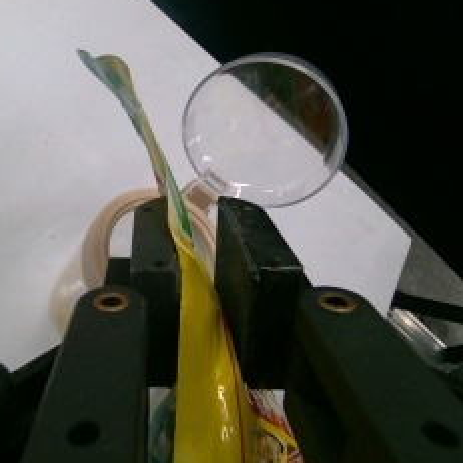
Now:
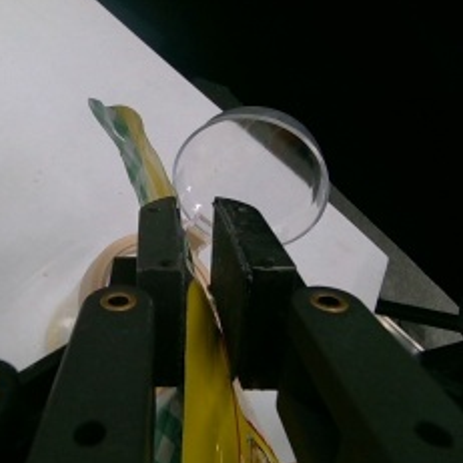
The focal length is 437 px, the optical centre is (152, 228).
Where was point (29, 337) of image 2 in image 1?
[35, 297]
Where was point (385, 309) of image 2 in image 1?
[406, 303]
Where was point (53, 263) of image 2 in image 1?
[61, 225]
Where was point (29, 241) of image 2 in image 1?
[37, 202]
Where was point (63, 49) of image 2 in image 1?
[79, 14]
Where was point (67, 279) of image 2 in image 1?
[75, 241]
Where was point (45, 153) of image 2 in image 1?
[57, 116]
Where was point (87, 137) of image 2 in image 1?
[100, 102]
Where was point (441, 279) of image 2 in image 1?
out of view
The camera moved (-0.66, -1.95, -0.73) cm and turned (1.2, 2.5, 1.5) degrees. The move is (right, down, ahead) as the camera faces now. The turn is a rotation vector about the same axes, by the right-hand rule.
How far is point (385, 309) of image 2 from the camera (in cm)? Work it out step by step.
Match in image 1: (406, 303)
Lens distortion: small
With the camera's turn undone = (406, 303) rotated by (-1.2, -2.5, -1.5) degrees = (384, 304)
Parallax in y = 304 - 309 = -5 px, too small to triangulate
Depth by eye ≈ 130.8 cm
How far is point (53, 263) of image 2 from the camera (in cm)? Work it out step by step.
Match in image 1: (61, 225)
Lens distortion: small
With the camera's turn undone = (61, 225) rotated by (-1.2, -2.5, -1.5) degrees = (41, 237)
Parallax in y = 237 - 263 = -26 px
Pixels from centre = 237 - 228 = 9 px
Depth = (focal length * move down - pixels from centre * move ahead) / parallax = (437 * (-1.95) - 9 * (-0.73)) / (-26) = (-852.15 - (-6.57)) / (-26) = -845.58 / (-26) = 32.5 cm
